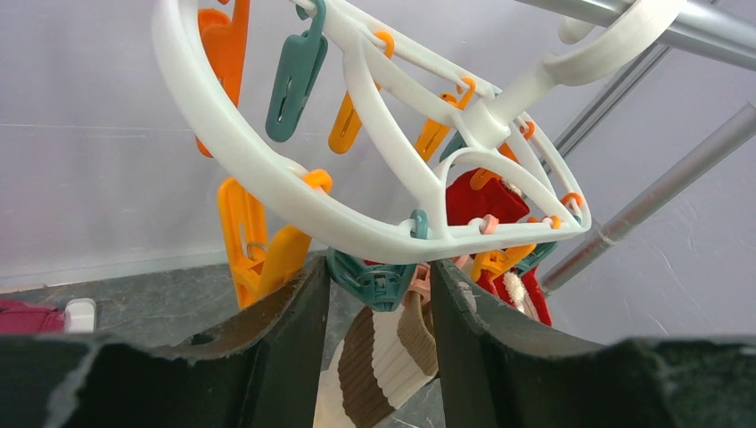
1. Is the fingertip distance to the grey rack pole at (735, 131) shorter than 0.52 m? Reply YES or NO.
YES.
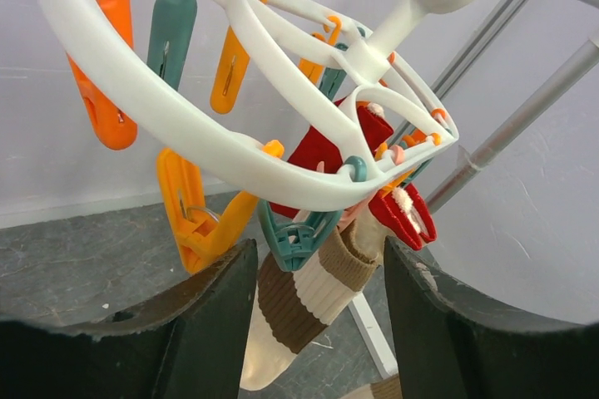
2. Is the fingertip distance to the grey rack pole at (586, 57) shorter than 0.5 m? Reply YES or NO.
YES.
